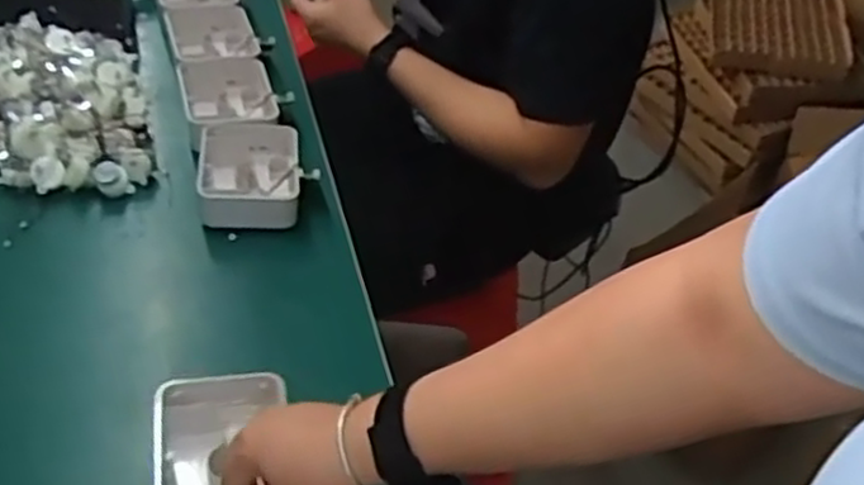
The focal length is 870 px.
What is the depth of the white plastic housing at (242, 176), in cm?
91.0
